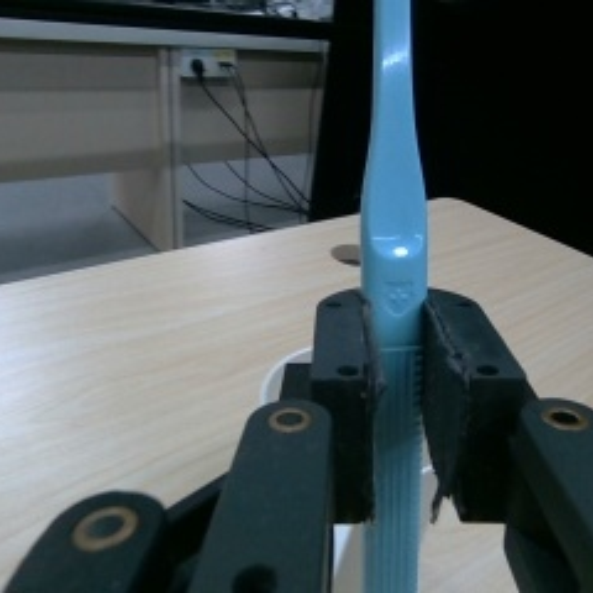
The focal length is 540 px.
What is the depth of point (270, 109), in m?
1.773
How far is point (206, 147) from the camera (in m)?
1.704
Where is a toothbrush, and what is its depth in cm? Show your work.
Pixel: (391, 189)
Opposite edges: (366, 296), (423, 296)
Size in pixels = 423 − 366 = 57 px
True size ≈ 1.0 cm
Depth = focal length × true size / size in pixels = 540 × 1.0 / 57 = 9.5 cm
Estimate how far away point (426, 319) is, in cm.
9.7
